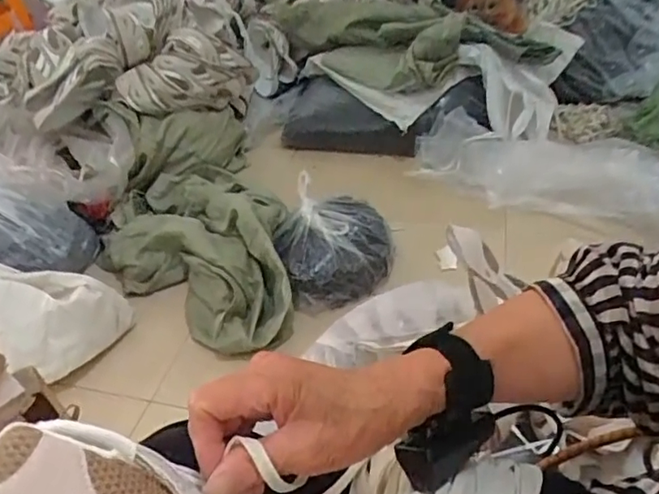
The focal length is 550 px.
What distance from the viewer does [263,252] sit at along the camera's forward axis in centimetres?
110.3

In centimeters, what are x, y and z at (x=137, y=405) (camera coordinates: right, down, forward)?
(-34.0, 27.9, 97.1)

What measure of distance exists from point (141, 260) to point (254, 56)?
91.3cm

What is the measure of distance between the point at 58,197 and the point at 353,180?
28.56 inches

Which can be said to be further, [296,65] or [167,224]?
[296,65]

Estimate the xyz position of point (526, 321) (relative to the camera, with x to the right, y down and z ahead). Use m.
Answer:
(0.130, 0.049, 0.363)

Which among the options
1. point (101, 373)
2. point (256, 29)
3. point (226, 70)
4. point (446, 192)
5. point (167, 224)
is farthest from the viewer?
point (256, 29)

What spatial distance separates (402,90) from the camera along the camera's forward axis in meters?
1.32

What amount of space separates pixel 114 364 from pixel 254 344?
0.28m

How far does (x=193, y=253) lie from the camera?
1148mm

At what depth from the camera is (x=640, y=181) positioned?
3.811 feet

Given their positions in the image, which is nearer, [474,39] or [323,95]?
[474,39]

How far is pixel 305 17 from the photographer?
1.61 meters

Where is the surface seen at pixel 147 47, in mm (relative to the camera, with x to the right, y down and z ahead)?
(-490, -536, 1476)

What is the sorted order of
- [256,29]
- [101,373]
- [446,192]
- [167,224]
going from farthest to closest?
[256,29]
[446,192]
[167,224]
[101,373]

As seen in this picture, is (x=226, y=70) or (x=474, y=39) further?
(x=226, y=70)

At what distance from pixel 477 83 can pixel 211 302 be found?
2.645ft

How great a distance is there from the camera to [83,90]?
141.0cm

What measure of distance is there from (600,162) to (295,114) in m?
0.84

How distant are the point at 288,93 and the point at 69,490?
59.19 inches

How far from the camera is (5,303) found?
3.240 feet

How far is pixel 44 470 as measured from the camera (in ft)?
0.75

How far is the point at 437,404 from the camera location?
0.32 metres
